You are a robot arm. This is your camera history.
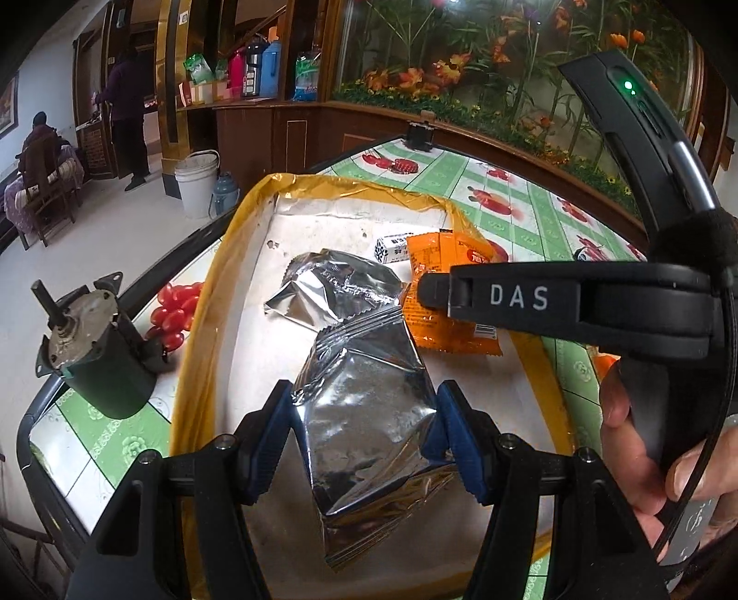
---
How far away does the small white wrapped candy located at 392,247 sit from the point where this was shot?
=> Approx. 223 mm.
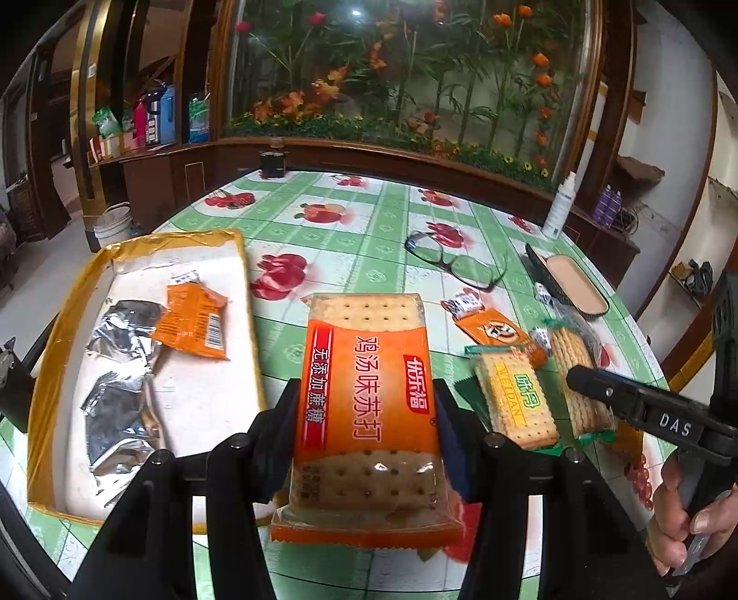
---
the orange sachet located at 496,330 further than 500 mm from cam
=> Nope.
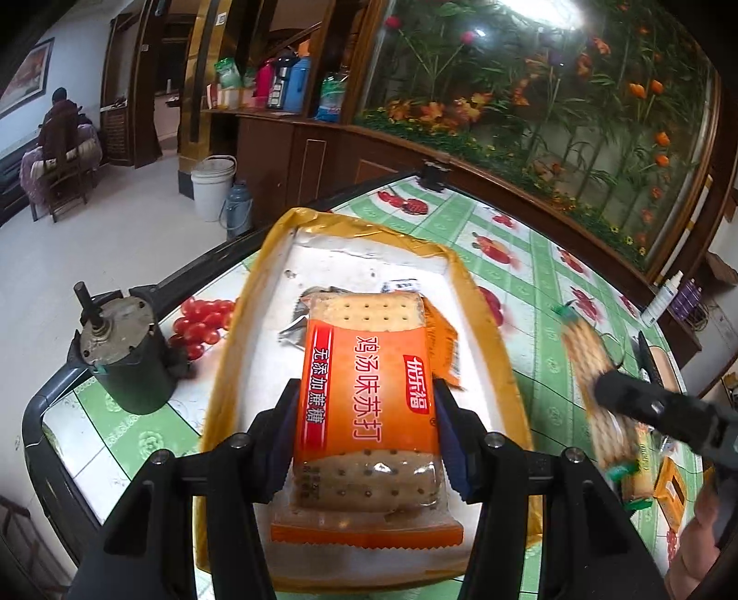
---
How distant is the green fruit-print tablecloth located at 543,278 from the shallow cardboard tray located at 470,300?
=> Approx. 258 mm.
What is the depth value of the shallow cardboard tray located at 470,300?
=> Approx. 261 mm.
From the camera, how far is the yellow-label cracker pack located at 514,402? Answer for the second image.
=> Approx. 181 mm.
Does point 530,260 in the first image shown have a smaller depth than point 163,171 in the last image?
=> Yep.
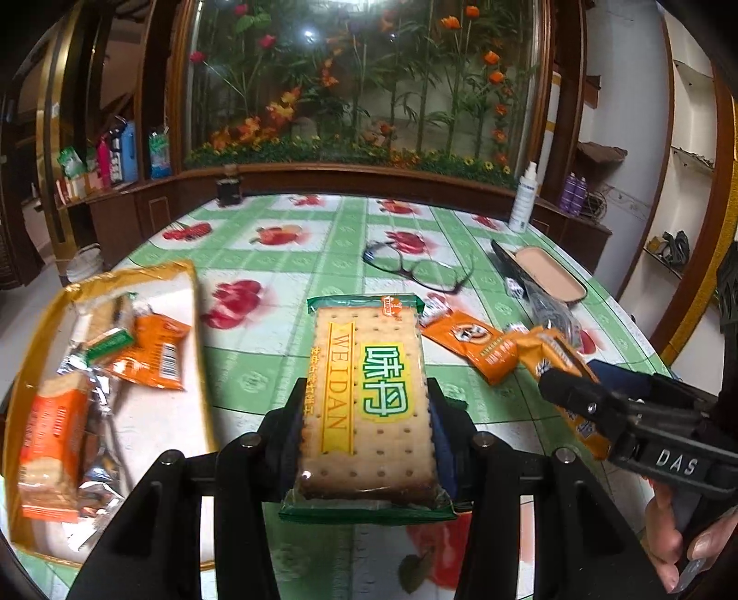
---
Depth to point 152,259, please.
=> Approx. 340 mm.
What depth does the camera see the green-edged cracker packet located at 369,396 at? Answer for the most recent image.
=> Approx. 101 mm.
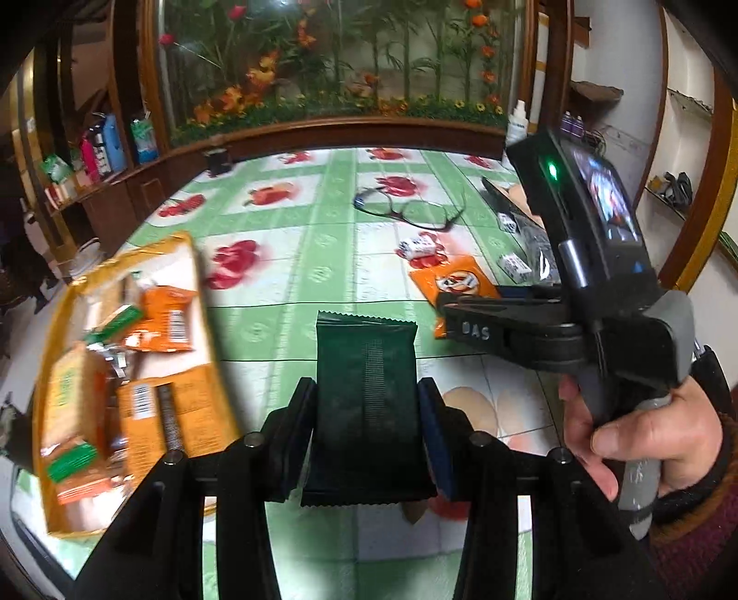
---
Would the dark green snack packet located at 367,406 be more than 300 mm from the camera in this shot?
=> Nope.
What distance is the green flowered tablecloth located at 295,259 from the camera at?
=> Approx. 289 mm.
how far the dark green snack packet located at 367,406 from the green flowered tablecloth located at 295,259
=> Approx. 212 mm.
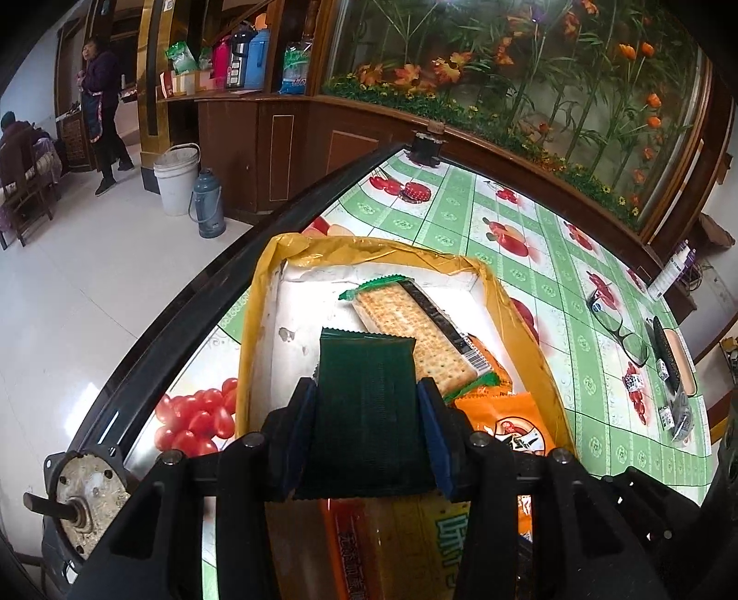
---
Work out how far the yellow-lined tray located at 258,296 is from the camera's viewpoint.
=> Approx. 151 mm.
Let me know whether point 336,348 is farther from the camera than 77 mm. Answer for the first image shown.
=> Yep.
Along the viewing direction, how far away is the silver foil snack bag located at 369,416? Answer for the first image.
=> Approx. 102 mm.
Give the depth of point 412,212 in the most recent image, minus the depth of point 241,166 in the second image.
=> -841 mm.
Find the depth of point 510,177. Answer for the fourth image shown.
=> Approx. 1206 mm.
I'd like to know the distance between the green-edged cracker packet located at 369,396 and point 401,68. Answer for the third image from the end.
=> Approx. 1431 mm.
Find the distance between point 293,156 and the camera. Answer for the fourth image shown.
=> Approx. 1161 mm.
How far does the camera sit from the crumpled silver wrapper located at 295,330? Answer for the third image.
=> Approx. 195 mm.
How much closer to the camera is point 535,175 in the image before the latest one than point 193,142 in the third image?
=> 1439 mm.
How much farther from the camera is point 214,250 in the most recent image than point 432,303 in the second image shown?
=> 978 mm.
